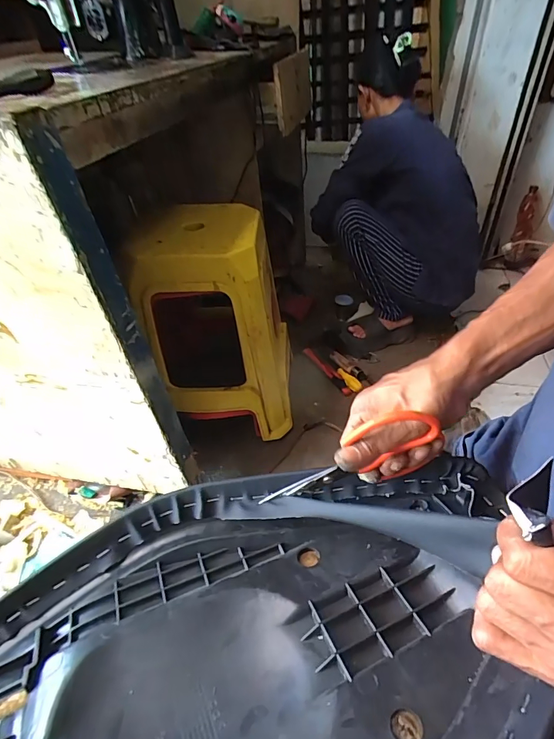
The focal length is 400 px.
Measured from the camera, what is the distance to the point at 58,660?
0.29 meters

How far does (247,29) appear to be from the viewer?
1046 millimetres

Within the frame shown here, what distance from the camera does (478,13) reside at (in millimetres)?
1408

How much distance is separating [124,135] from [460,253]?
0.89 m

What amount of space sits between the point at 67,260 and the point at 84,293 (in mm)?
44

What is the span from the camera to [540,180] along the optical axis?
1.54 metres

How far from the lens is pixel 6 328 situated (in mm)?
628

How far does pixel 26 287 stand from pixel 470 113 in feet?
5.24

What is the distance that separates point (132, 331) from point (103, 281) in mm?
87

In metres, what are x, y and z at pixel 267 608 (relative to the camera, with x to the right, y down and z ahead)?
(-0.007, 0.196, 0.316)

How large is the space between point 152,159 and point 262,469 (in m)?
0.82

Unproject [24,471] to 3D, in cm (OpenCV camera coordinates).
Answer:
(-56.1, 23.5, 95.3)

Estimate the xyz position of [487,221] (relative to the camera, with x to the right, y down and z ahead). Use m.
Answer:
(0.865, -0.596, 1.598)

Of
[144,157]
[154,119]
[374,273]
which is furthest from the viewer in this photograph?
[374,273]

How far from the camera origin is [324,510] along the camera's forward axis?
1.103ft

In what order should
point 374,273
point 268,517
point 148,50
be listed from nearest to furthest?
point 268,517 < point 148,50 < point 374,273

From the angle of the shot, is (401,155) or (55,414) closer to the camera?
(55,414)

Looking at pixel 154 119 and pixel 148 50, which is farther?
pixel 148 50

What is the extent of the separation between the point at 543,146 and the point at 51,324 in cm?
177.5

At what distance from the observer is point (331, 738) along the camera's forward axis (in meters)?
0.23

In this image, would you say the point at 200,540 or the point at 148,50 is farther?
the point at 148,50

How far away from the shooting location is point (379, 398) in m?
0.34

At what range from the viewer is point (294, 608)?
0.31 m
